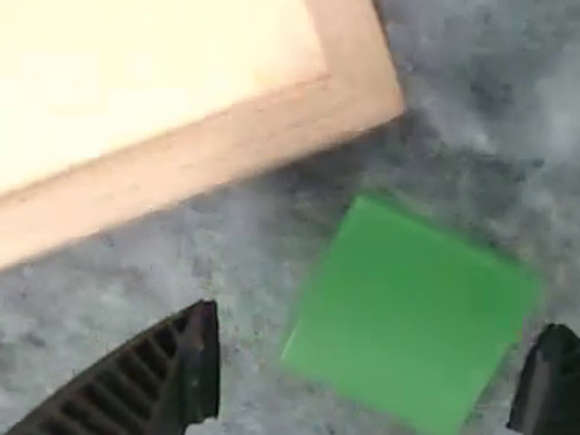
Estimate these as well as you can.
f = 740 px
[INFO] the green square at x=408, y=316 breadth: 4 cm
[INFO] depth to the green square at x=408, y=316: 13 cm
